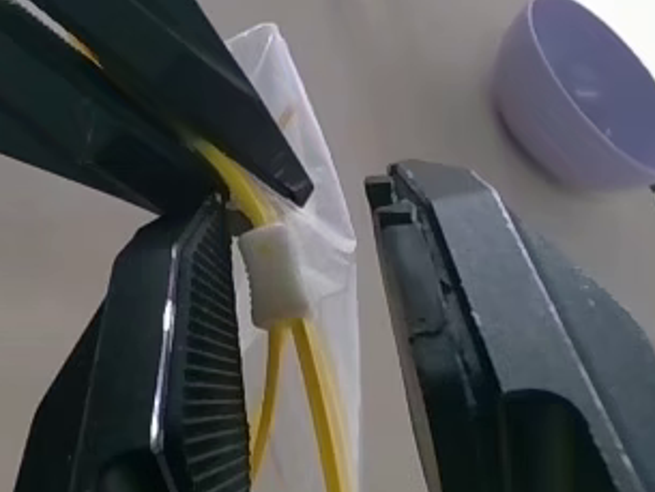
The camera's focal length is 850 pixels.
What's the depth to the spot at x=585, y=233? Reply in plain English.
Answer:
About 555 mm.
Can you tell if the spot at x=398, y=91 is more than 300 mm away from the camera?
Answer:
yes
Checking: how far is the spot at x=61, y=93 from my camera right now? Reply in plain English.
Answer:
About 102 mm.
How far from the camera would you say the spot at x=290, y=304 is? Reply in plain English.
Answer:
I'd say 108 mm.
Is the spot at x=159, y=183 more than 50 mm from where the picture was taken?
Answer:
yes
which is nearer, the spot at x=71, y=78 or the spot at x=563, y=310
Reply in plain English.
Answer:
The spot at x=563, y=310, it seems.
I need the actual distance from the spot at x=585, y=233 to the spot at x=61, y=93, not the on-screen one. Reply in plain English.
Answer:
About 493 mm apart.
